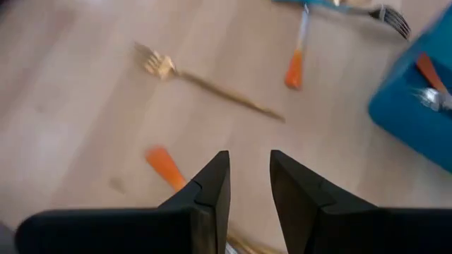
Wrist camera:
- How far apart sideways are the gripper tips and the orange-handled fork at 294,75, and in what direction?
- 6.8 centimeters to the right
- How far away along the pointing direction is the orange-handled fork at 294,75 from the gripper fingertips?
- 17.1 centimeters
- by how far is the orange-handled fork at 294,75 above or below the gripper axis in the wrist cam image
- 1.8 centimeters up
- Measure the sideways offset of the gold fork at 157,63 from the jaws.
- 8.9 centimeters to the left
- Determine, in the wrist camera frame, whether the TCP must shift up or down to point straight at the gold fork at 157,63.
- up
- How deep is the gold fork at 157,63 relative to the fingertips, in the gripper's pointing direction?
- 18.3 centimeters
